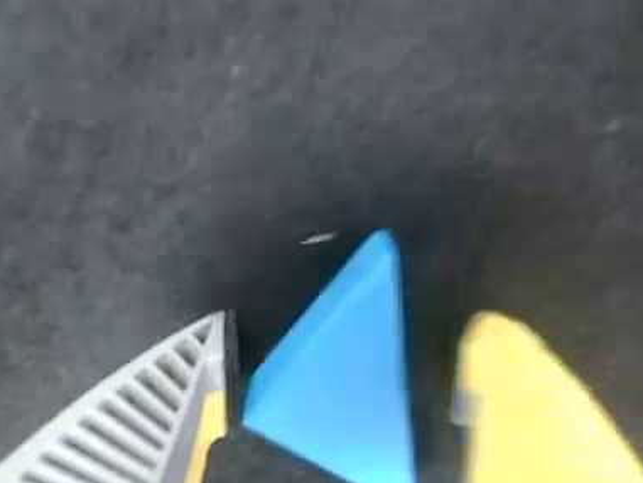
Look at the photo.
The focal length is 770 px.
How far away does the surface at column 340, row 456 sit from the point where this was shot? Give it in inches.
4.9

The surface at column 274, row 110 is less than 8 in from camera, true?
Yes

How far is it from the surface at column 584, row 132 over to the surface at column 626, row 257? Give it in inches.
0.8

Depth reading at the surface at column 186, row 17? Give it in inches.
3.9

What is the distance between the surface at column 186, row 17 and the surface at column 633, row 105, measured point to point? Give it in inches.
2.4

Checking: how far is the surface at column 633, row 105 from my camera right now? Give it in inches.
4.2

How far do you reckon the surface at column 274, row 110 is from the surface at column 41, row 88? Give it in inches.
1.2

